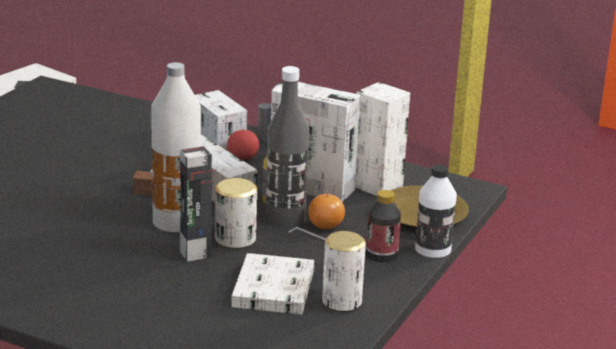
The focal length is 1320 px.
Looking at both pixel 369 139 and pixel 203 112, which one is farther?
pixel 203 112

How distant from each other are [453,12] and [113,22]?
1.617 m

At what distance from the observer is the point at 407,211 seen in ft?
8.352

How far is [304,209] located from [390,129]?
23.5cm

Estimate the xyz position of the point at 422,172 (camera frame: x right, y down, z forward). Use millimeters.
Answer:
(235, -4, 2713)

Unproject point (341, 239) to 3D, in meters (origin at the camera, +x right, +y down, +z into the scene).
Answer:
(0.056, 0.107, 2.186)

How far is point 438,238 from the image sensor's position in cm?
237.7

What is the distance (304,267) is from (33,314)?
18.35 inches

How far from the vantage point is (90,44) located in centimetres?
575.7

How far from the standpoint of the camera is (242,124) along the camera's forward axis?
9.096 feet

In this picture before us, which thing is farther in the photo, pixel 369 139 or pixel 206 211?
pixel 369 139

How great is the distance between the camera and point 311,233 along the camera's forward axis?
2.451 m

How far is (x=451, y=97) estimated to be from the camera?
5.368 m

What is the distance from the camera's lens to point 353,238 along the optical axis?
2.192m

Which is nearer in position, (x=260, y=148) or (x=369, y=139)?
(x=369, y=139)

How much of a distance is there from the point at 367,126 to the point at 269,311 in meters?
0.515

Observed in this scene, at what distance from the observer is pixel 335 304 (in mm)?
2204
